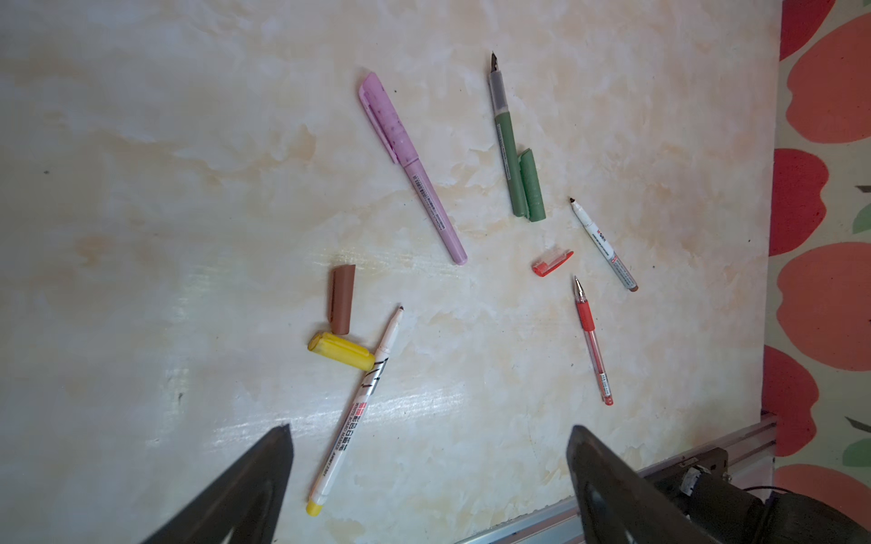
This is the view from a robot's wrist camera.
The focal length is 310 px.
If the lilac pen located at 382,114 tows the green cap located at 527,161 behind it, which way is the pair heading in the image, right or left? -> left
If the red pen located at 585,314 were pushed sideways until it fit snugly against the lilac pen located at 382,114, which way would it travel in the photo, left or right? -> left
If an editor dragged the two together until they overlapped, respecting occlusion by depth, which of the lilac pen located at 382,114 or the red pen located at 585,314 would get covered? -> the red pen
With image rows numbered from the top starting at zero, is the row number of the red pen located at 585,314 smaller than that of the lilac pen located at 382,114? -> no
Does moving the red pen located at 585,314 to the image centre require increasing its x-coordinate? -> no
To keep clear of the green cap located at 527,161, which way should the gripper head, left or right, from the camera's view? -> left
